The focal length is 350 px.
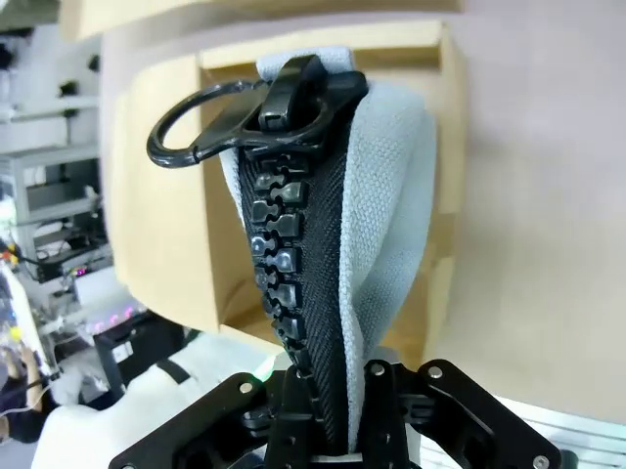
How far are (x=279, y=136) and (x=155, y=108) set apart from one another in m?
0.258

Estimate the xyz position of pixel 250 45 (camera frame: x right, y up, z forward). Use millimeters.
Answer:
(-43, 134, 215)

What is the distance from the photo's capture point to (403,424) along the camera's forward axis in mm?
82

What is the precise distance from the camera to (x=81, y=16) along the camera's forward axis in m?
0.254

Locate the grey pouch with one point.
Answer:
(395, 195)

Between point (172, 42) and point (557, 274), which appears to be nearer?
point (557, 274)

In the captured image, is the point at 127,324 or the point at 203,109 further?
the point at 127,324

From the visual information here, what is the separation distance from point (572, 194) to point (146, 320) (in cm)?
207.5

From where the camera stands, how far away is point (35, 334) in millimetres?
1449

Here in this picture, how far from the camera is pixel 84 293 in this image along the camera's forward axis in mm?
1748

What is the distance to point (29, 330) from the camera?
1473 mm

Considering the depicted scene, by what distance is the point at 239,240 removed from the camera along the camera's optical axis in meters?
0.320

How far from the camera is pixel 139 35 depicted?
15.08 inches

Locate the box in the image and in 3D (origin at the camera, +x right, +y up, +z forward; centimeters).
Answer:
(160, 195), at (-13.9, 4.2, 30.3)

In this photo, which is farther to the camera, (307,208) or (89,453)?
(89,453)

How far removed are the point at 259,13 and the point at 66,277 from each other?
1.984m

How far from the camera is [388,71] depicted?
25.4cm

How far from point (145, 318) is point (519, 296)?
2.063m

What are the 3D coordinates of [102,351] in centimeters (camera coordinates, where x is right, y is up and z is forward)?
(-116.1, -60.2, 165.7)
